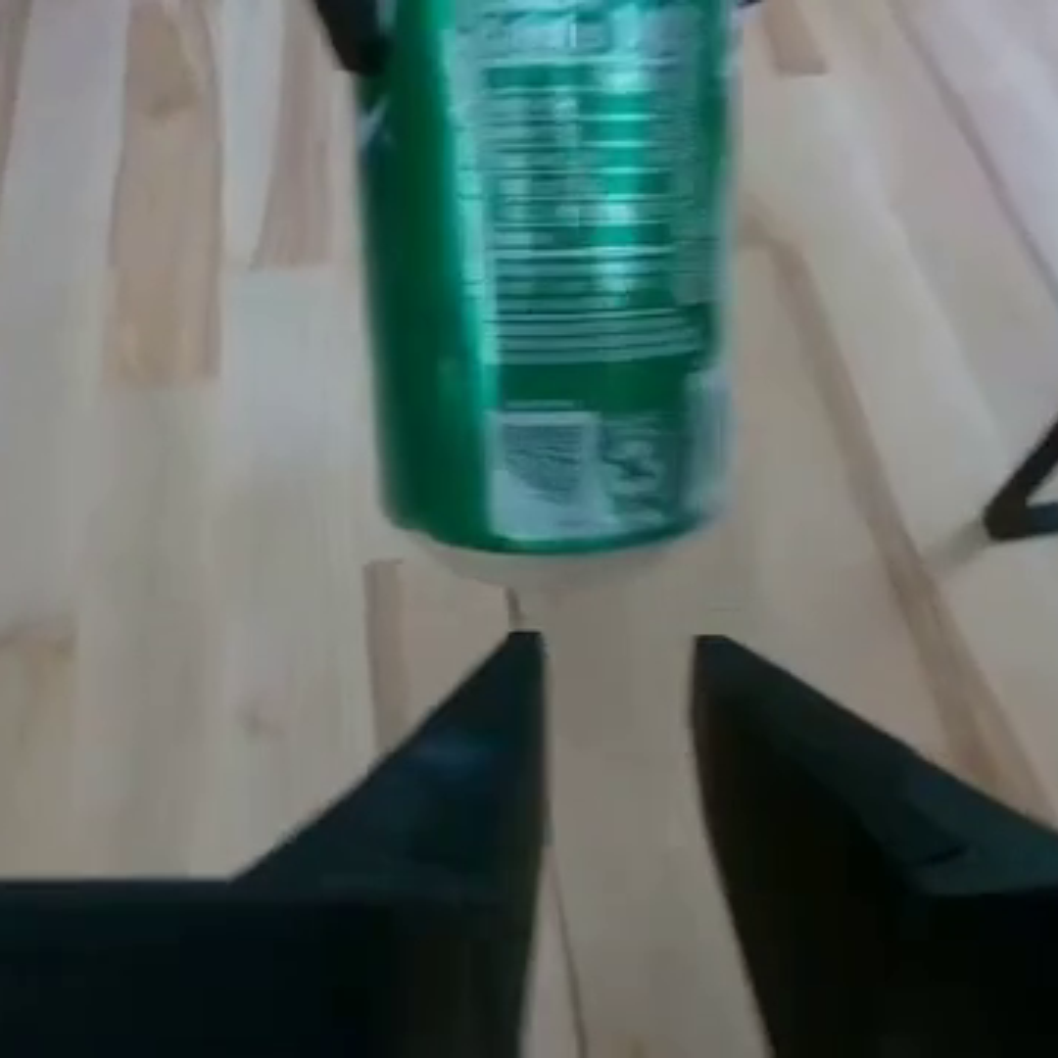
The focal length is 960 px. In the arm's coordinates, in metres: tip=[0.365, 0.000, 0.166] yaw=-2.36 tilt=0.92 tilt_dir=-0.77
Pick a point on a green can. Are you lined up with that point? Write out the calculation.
Green can: at (545, 104)
Where the gripper would land if it went straight down: (604, 929)
Error right in the picture ≈ -0.012 m
Error up in the picture ≈ 0.083 m
Picture right, in the arm's axes = (cos(yaw), sin(yaw)) = (cos(-2.36), sin(-2.36)) = (-0.710, -0.704)
Picture up, in the arm's axes = (-sin(yaw), cos(yaw)) = (0.704, -0.710)
Move = error right × picture right + error up × picture up = -0.012 × (-0.710, -0.704) + 0.083 × (0.704, -0.710) = (0.067, -0.050) m
Target = tip + move = (0.365, 0.000) + (0.067, -0.050) = (0.432, -0.050) m
Distance to move = √(0.067² + (-0.050)²) = 0.084 m
Lined up (within 0.02 m)? 0.084 ≥ 0.02, so no
